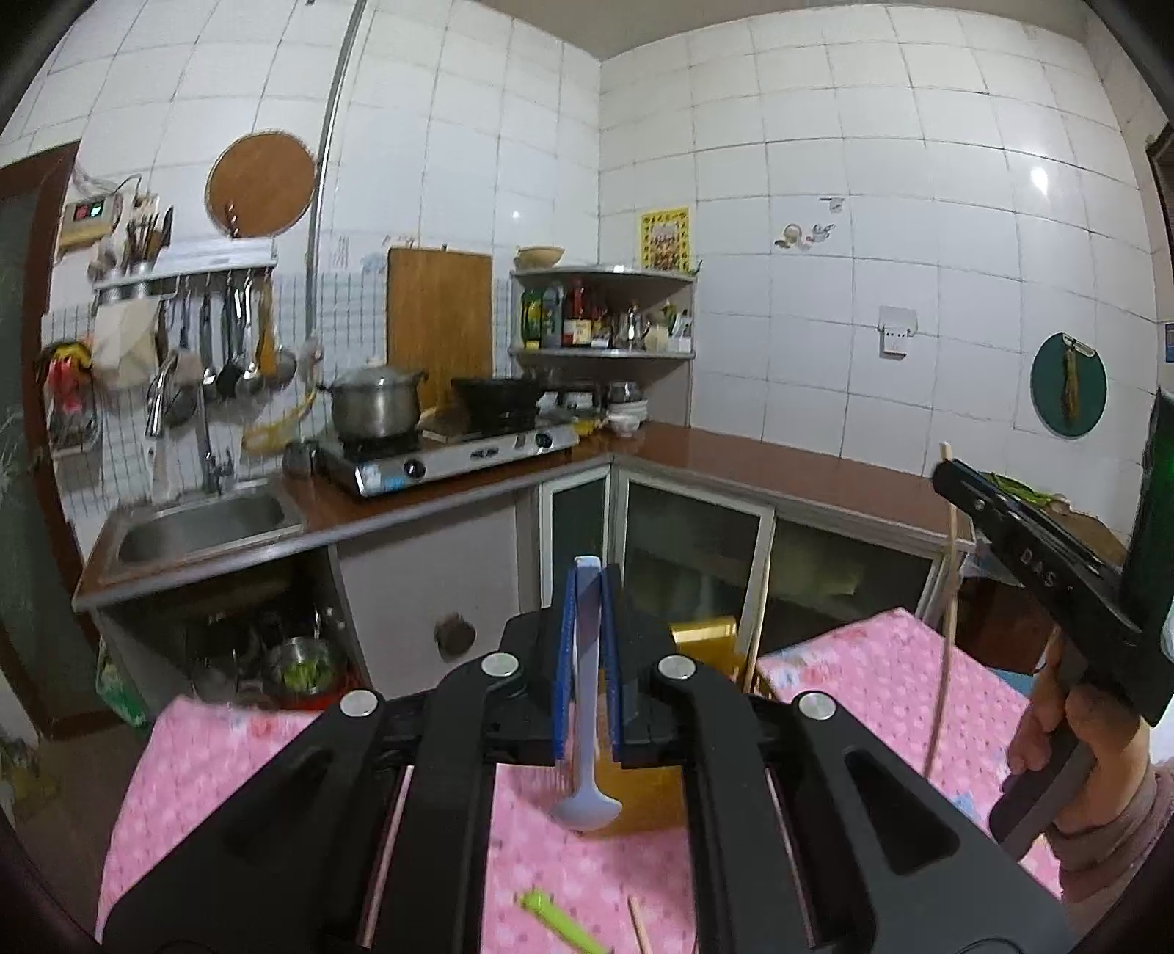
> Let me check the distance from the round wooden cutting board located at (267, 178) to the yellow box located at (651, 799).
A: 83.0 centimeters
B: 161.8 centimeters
B
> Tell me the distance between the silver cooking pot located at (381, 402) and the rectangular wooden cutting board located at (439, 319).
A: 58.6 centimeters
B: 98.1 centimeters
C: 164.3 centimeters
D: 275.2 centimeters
A
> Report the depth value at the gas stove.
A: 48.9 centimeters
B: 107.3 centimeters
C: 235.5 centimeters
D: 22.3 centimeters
B
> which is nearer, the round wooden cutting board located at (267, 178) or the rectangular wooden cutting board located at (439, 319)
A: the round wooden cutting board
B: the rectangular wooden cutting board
A
